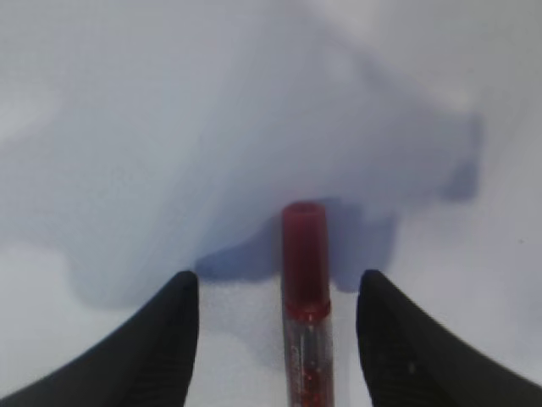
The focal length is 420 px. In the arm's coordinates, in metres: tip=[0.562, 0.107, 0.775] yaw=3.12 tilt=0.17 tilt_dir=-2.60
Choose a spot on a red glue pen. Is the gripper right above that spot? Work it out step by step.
Red glue pen: pixel (306, 277)
Spot straight below the gripper: (277, 293)
Offset right in the image ≈ 0.008 m
Offset up in the image ≈ 0.006 m
Image right, in the arm's axes = (cos(yaw), sin(yaw)) = (cos(3.12), sin(3.12)) = (-1.000, 0.022)
Image up, in the arm's axes = (-sin(yaw), cos(yaw)) = (-0.022, -1.000)
Move = offset right · image right + offset up · image up = 0.008 · (-1.000, 0.022) + 0.006 · (-0.022, -1.000) = (-0.008, -0.006) m
New position = tip + move = (0.562, 0.107) + (-0.008, -0.006) = (0.554, 0.101) m
Distance to move = √((-0.008)² + (-0.006)²) = 0.010 m
Lined up (within 0.02 m)? 0.010 < 0.02, so yes
